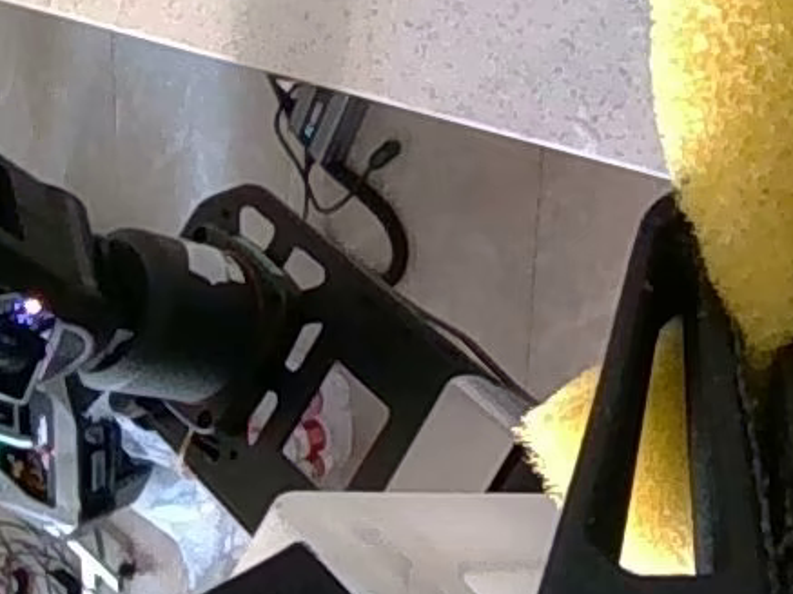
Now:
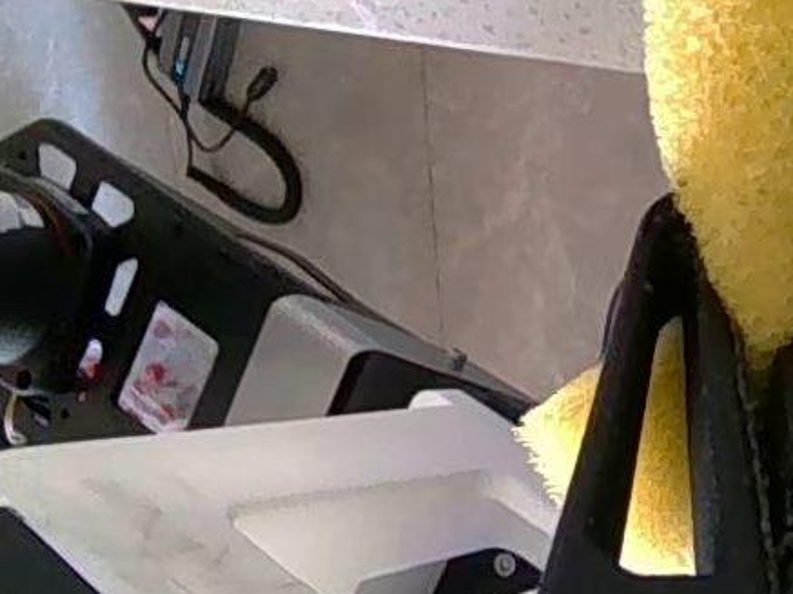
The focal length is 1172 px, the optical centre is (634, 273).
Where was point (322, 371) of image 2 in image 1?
[488, 448]
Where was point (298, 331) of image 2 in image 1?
[470, 409]
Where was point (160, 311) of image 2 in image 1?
[335, 373]
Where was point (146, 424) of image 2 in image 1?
[305, 473]
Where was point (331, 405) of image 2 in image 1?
[493, 480]
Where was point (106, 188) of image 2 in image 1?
[299, 253]
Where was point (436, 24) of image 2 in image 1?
[654, 156]
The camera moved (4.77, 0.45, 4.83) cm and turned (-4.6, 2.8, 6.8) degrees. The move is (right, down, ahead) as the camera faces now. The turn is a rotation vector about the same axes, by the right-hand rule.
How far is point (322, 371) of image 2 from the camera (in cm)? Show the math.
In image 1: (488, 448)
Lens distortion: small
Without the rotation = (488, 448) rotated by (4.6, -2.8, -6.8) degrees = (447, 373)
Parallax in x = 447 - 322 = 125 px
Pixels from centre = 447 - 634 = -187 px
Depth = (focal length · move right - pixels from centre · move ahead) / parallax = (1172 · 4.77 - (-187) · 4.83) / 125 = (5590.44 - (-903.21)) / 125 = 6493.65 / 125 = 51.9 cm
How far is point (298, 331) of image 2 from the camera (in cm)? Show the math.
In image 1: (470, 409)
Lens distortion: small
Without the rotation = (470, 409) rotated by (4.6, -2.8, -6.8) degrees = (424, 337)
Parallax in x = 424 - 298 = 126 px
Pixels from centre = 424 - 634 = -210 px
Depth = (focal length · move right - pixels from centre · move ahead) / parallax = (1172 · 4.77 - (-210) · 4.83) / 126 = (5590.44 - (-1014.3)) / 126 = 6604.74 / 126 = 52.4 cm
